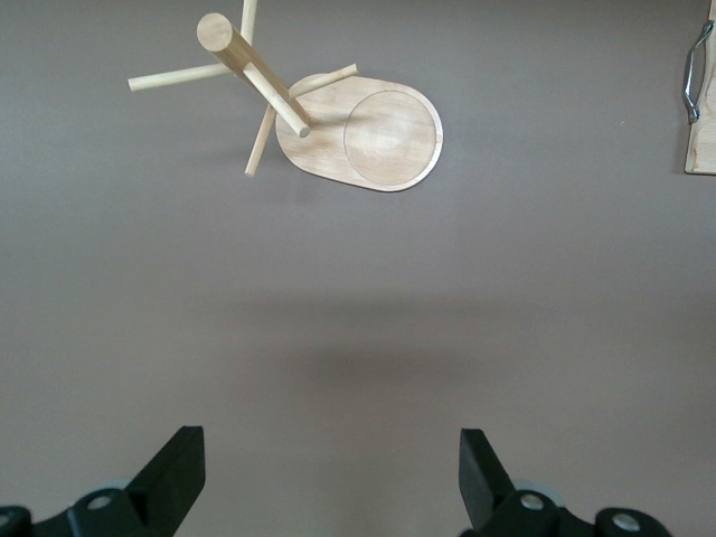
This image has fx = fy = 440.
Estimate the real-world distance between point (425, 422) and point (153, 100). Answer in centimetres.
58.3 cm
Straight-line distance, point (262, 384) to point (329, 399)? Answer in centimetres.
10.0 cm
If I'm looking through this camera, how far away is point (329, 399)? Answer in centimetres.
62.5 cm
